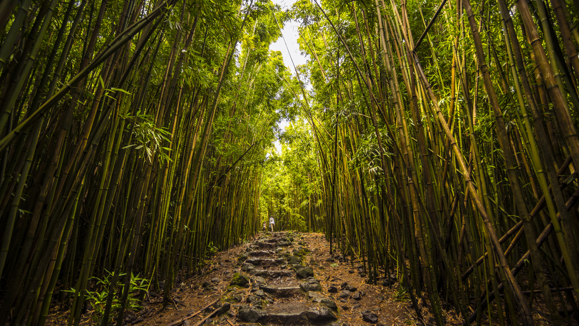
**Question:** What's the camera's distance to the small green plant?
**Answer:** About 2.50 m.

